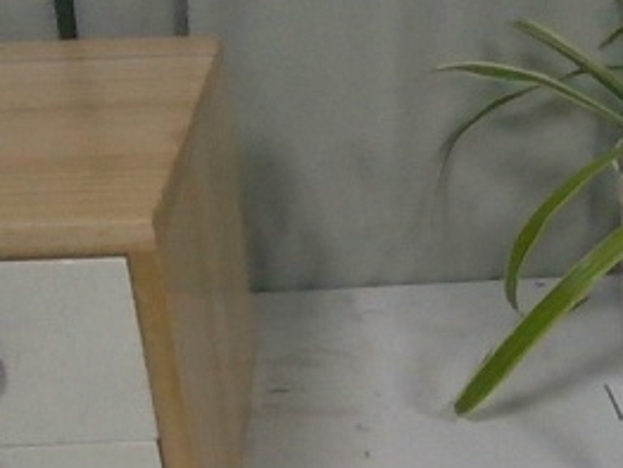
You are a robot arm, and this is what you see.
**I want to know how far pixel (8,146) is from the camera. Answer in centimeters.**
I'd say 40.6 cm.

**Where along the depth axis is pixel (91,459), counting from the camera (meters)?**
Pixel (91,459) sits about 0.369 m away.

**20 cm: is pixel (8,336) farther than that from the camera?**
yes

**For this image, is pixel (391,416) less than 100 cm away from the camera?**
yes

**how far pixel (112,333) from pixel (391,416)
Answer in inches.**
They're about 10.7 in apart.

